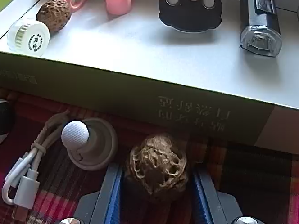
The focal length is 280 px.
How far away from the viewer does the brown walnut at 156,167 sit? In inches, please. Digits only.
4.1
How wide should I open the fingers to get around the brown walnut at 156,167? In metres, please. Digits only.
0.025
